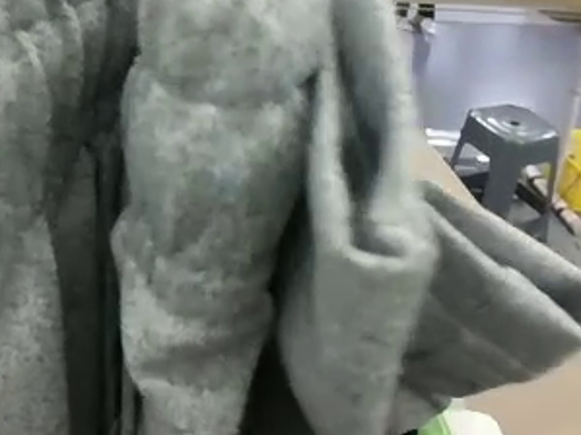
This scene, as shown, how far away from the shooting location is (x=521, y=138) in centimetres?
205.8

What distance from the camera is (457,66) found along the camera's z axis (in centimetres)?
366.1

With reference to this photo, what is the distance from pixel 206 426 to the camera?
0.092m

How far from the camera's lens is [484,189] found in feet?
7.135

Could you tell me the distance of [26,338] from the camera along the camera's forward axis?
0.304ft

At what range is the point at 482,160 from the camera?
232.8 cm

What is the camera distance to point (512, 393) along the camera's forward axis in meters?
0.569

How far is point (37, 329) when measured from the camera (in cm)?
9.3
